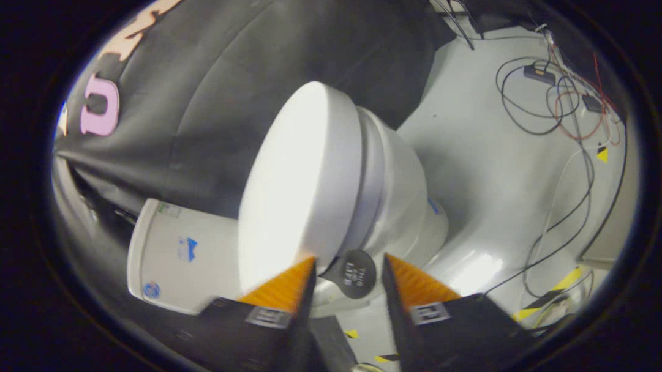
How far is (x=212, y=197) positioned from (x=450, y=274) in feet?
3.035

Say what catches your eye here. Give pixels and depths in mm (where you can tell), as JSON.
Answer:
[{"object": "small yellow triangle", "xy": [602, 154]}, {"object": "black cloth", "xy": [273, 47], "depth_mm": 419}, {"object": "light panel", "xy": [613, 243]}, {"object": "pale floor", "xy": [481, 157], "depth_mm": 414}]

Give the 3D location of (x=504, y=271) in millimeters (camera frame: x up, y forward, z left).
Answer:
(-208, 255, -345)

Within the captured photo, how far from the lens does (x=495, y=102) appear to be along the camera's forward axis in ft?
1.292

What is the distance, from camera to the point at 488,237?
325 mm

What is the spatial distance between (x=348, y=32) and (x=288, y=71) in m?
0.228

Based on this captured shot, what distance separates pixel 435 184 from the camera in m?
0.524

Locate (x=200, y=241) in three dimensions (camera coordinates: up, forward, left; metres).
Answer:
(-0.163, 0.417, 0.338)

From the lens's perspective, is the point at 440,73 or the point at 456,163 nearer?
the point at 456,163

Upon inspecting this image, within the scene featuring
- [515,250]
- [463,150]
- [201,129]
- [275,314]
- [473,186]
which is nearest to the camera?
[275,314]

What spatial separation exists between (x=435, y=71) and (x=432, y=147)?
1.500ft

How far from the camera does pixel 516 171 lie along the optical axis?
1.026ft

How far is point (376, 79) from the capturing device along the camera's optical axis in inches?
22.78

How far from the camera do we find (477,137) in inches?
17.31

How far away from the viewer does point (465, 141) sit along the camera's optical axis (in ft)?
1.556

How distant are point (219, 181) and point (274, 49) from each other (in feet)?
1.955

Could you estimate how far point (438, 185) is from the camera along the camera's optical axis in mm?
514

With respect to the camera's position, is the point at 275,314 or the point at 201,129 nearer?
the point at 275,314
